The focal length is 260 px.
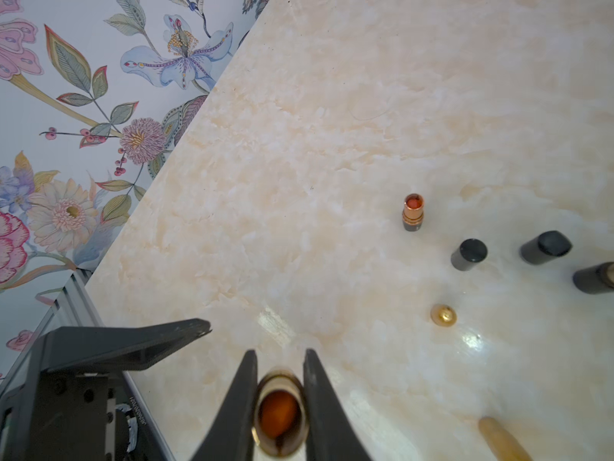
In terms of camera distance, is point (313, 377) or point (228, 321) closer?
point (313, 377)

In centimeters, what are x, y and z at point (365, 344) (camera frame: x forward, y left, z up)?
(28.9, -6.0, -11.3)

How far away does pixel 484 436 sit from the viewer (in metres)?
0.237

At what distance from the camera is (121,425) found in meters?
0.151

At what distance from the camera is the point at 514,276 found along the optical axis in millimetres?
266

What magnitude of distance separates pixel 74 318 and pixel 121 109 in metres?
0.379

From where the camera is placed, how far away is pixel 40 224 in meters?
0.399

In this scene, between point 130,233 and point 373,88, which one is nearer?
point 373,88

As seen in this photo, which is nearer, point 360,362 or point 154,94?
point 360,362

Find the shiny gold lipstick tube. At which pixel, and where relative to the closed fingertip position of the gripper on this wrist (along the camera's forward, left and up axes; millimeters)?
(280,415), offset (-17, -2, -4)

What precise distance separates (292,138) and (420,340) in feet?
0.973

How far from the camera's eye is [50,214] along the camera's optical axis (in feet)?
1.327

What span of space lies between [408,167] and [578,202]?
0.148 meters

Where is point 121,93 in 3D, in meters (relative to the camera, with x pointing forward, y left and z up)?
(0.406, 0.323, 0.221)

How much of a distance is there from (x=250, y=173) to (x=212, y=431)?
37.4 cm

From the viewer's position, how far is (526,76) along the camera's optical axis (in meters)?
0.310

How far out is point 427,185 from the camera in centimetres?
31.3

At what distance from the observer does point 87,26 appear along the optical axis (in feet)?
1.097
